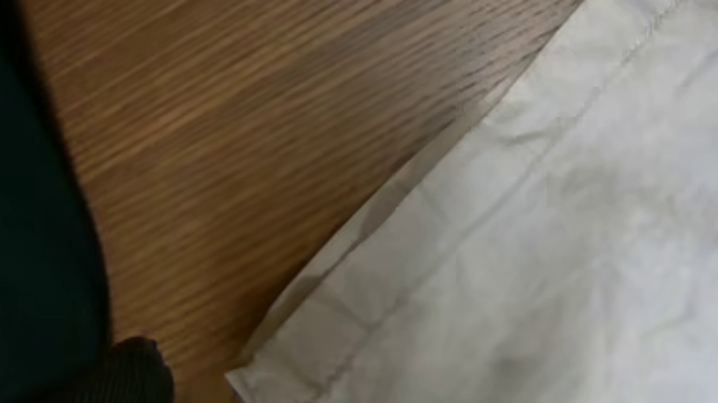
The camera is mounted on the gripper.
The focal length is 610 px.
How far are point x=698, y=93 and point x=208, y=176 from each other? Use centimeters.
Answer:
19.7 cm
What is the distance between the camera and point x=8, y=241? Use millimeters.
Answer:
253 mm
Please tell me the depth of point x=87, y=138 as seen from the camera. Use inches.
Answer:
10.3 in
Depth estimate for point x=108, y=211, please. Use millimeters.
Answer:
263 mm
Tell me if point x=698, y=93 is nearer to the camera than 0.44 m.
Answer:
yes
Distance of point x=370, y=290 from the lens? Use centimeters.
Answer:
24.8 cm
